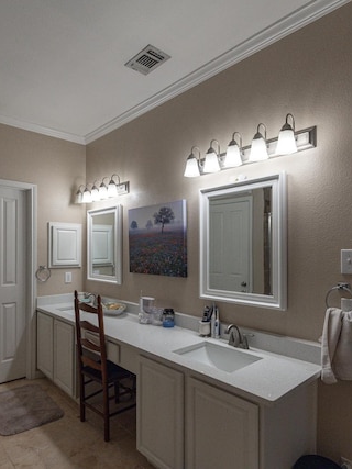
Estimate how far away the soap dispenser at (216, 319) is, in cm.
213.1
